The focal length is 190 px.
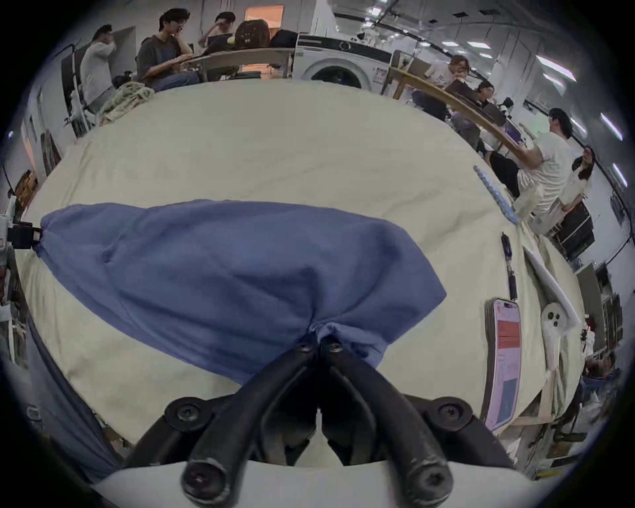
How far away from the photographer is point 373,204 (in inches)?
7.68

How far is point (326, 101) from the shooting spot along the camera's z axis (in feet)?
1.259

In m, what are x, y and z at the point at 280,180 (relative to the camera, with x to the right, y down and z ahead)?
(-0.040, -0.081, 0.192)

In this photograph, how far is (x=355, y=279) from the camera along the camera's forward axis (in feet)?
0.427

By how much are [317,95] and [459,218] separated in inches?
19.06

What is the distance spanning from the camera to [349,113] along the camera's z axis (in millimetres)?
345

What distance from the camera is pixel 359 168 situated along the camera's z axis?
0.744ft

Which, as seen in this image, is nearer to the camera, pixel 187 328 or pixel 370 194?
pixel 187 328

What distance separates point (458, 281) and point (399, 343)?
0.105m

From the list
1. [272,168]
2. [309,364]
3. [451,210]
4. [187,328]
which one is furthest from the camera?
[451,210]

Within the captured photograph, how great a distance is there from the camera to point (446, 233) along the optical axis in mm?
196

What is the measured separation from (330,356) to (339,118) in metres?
0.406

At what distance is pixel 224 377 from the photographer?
100mm

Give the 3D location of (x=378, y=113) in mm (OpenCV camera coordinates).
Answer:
(163, -377, 396)

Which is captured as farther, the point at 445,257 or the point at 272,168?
the point at 272,168

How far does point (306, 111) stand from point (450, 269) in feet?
1.260

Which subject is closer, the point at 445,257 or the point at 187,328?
the point at 187,328

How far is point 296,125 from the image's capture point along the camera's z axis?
27.2cm

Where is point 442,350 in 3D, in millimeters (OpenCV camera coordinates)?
(107, 83, 125)

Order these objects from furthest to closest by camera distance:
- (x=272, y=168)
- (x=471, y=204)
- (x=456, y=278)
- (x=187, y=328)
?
(x=471, y=204)
(x=272, y=168)
(x=456, y=278)
(x=187, y=328)

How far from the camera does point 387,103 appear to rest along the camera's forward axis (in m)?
0.522

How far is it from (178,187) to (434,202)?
32.7 centimetres

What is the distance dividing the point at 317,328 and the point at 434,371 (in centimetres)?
10.8
